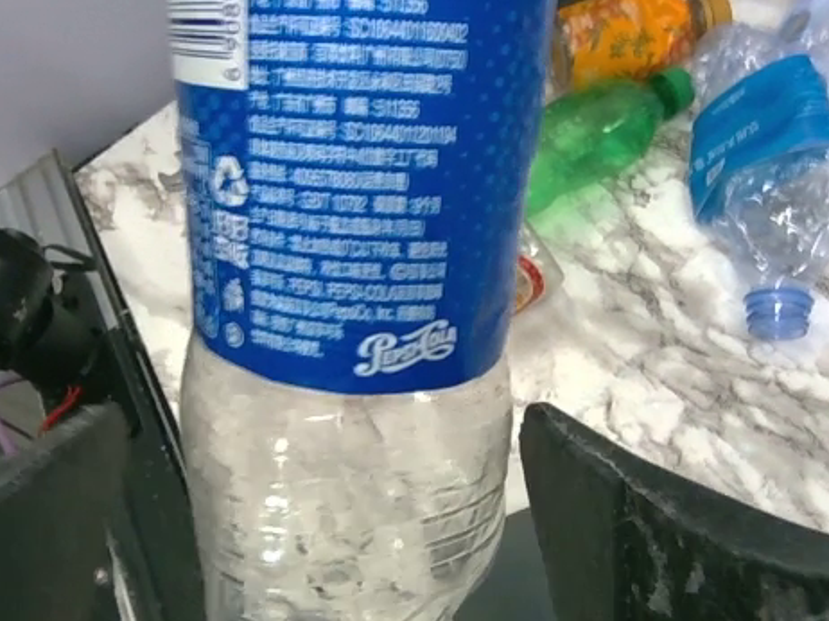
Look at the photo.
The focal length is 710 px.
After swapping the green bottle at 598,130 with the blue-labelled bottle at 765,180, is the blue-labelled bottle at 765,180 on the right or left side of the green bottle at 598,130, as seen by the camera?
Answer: left
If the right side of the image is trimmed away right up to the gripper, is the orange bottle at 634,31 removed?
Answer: yes
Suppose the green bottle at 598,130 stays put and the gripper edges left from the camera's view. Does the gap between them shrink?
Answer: no
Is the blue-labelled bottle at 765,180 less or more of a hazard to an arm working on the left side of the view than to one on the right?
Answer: less
